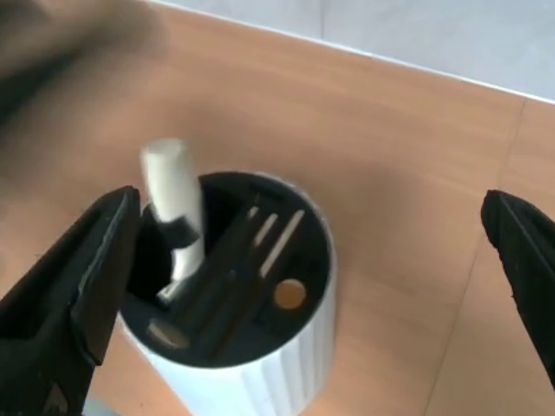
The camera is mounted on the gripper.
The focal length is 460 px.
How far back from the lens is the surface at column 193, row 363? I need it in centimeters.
26.0
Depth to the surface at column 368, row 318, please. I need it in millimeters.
496
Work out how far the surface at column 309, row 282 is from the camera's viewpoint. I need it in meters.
0.286
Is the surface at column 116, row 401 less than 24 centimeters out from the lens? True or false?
false
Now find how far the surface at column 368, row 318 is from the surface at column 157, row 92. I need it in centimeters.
49.6
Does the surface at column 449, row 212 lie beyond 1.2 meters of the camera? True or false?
false
